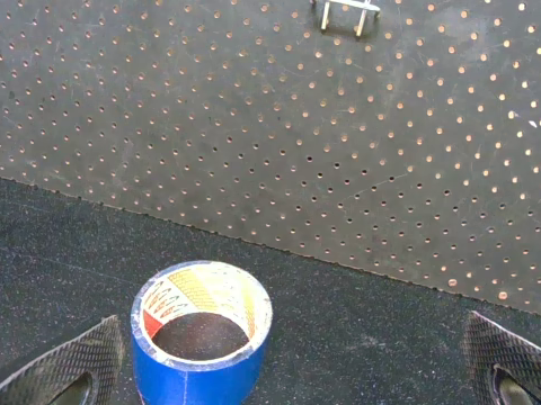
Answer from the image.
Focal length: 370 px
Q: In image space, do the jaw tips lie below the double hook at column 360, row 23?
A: Yes.
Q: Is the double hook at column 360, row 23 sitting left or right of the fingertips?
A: The answer is right.
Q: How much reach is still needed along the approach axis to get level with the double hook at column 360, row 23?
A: 242 mm along the approach axis.
